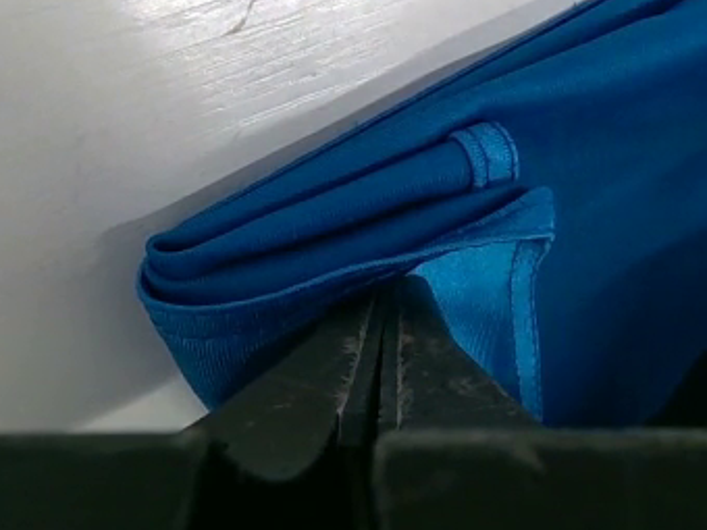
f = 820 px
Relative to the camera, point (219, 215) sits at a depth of 12.2cm.
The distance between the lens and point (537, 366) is 17.7cm.
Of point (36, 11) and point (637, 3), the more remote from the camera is point (637, 3).
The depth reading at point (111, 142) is 11.1cm.
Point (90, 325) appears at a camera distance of 12.7cm.
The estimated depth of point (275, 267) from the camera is 12.1cm.
